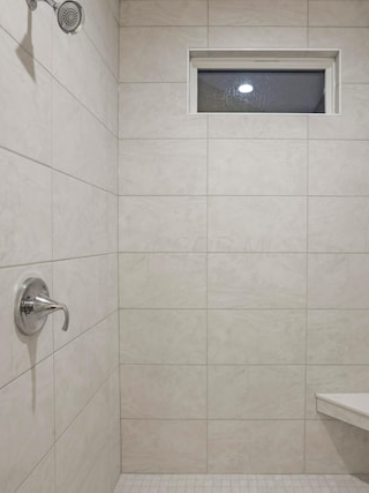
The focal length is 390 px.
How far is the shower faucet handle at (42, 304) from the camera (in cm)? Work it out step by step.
Opposite edges: (33, 276), (33, 336)
Physical size ≈ 15.8 cm
Apparent size = 336 − 276 = 60 px
Depth = focal length × physical size / apparent size = 390 × 15.8 / 60 = 102.7 cm
